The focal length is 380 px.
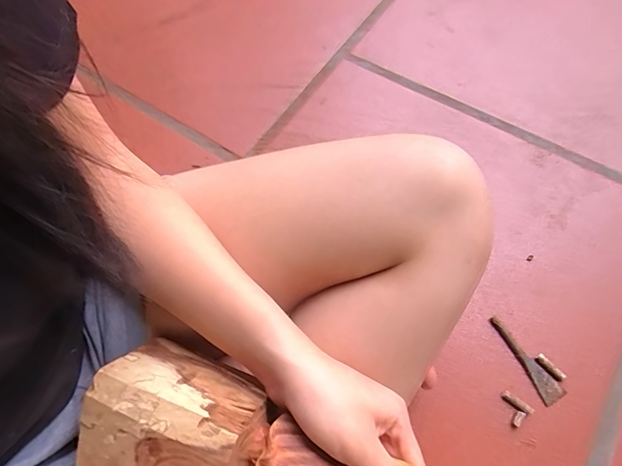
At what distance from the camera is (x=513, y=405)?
15.78 inches

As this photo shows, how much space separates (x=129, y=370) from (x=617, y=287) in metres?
0.529

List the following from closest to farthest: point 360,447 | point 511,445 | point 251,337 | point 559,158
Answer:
point 360,447, point 251,337, point 511,445, point 559,158

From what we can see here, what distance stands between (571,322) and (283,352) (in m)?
0.370

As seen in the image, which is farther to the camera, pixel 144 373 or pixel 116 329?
pixel 116 329

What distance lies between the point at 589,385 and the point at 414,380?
0.838ft

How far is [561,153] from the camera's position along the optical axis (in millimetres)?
548

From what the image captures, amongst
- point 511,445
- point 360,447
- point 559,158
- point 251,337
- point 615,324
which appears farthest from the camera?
point 559,158

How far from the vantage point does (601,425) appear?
39.5 centimetres

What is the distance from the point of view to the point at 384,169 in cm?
28.8

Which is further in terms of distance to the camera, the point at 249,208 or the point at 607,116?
the point at 607,116

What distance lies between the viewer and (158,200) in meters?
0.292

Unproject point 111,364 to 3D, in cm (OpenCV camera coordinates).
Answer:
(-14.1, 9.3, 27.1)

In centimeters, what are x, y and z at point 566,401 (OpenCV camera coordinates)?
(27.0, 17.8, 40.6)

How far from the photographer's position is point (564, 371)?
1.365 feet

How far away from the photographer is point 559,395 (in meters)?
0.407

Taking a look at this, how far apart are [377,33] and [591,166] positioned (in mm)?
401

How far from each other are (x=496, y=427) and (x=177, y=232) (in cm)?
37.3

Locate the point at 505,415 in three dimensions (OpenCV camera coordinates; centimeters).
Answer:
(20.3, 19.0, 40.1)

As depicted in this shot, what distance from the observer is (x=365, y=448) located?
22.2cm

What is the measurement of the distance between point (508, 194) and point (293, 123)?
1.027ft

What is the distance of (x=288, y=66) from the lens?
2.090ft
